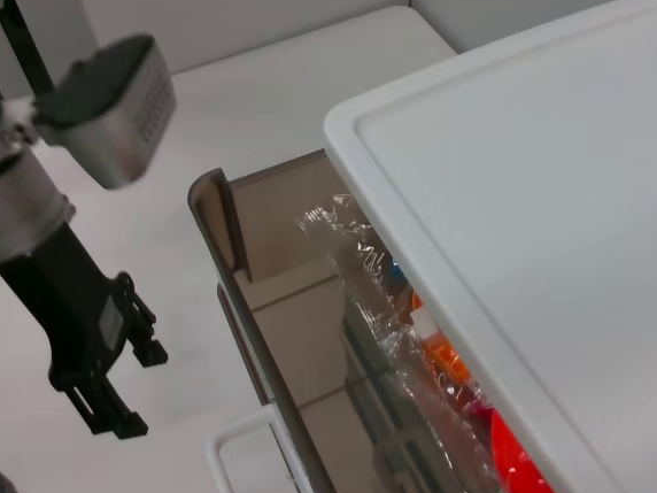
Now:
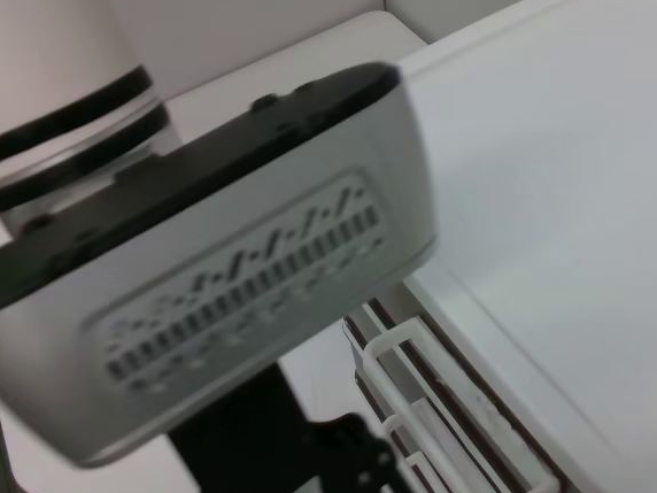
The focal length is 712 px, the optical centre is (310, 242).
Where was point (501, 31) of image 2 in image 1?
[546, 45]
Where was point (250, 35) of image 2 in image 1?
[270, 16]
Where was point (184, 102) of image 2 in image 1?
[194, 78]
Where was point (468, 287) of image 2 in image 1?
[493, 317]
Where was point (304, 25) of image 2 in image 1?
[326, 13]
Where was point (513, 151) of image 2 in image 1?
[551, 174]
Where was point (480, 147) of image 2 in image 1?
[516, 166]
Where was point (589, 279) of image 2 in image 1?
[624, 323]
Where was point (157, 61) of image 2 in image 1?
[172, 33]
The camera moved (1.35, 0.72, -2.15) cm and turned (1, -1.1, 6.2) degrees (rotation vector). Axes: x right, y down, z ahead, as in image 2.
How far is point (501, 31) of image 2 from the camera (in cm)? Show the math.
Same point in image 1: (546, 45)
Lens distortion: small
Corrected for the turn = (546, 45) rotated by (-1, 1.1, -6.2) degrees = (538, 32)
Parallax in x = 538 - 501 = 37 px
Pixels from centre = 538 - 310 = 228 px
Depth = (focal length · move right - pixels from centre · move ahead) / parallax = (712 · 1.35 - 228 · (-2.15)) / 37 = (961.2 - (-490.2)) / 37 = 1451.4 / 37 = 39.2 cm
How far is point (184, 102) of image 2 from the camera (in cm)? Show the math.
Same point in image 1: (194, 78)
Lens distortion: small
Corrected for the turn = (194, 78) rotated by (-1, 1.1, -6.2) degrees = (192, 104)
Parallax in x = 192 - 184 = 8 px, too small to triangulate
Estimated depth ≈ 83.9 cm
